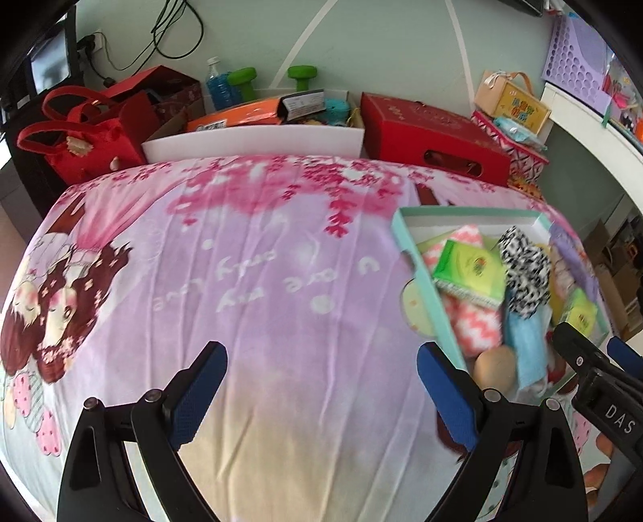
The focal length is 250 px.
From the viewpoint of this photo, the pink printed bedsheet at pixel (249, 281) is 8.5 inches away.
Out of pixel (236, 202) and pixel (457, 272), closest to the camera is pixel (457, 272).
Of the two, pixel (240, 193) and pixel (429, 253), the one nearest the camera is pixel (429, 253).
